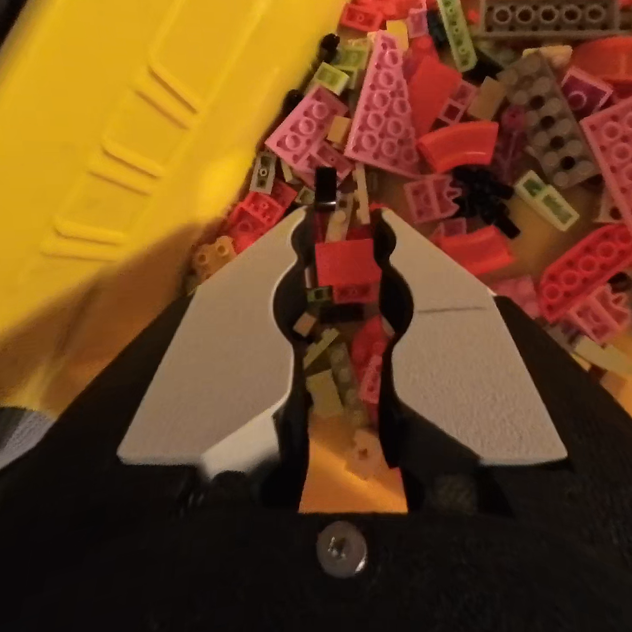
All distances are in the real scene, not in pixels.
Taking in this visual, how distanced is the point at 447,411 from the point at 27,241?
99 mm

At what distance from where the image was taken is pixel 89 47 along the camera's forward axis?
0.09m

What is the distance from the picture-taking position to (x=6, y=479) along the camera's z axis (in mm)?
200

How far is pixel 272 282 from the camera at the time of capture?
10.0cm

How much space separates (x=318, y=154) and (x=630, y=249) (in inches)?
4.51

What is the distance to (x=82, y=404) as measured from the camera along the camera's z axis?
7.8 centimetres

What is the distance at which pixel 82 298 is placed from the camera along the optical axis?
0.13 m

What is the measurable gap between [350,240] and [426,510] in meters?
0.11

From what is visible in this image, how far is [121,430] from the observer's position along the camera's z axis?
74 millimetres

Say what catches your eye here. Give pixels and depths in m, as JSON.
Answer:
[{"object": "ribbed wall", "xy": [166, 16], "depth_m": 0.095}, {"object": "small red brick", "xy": [343, 263], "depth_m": 0.154}]

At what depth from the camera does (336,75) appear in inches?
5.85

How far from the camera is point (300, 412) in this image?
0.08 m

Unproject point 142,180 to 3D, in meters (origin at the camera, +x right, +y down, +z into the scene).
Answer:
(-0.048, -0.039, 0.120)

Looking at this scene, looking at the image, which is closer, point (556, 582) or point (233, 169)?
point (556, 582)

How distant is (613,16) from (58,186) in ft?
0.59

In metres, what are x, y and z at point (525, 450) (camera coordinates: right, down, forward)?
(0.032, 0.020, 0.066)
